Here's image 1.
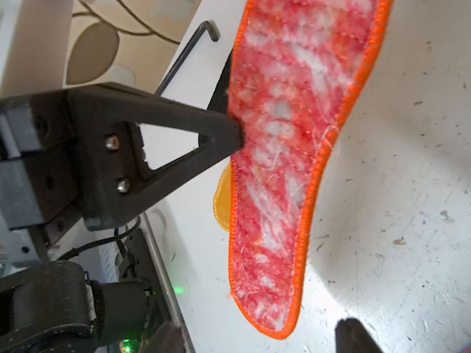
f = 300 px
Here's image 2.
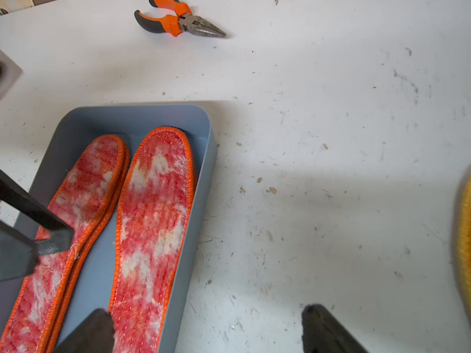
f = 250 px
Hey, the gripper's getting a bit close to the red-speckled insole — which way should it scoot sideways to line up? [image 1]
Right

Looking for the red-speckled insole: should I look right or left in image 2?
Left

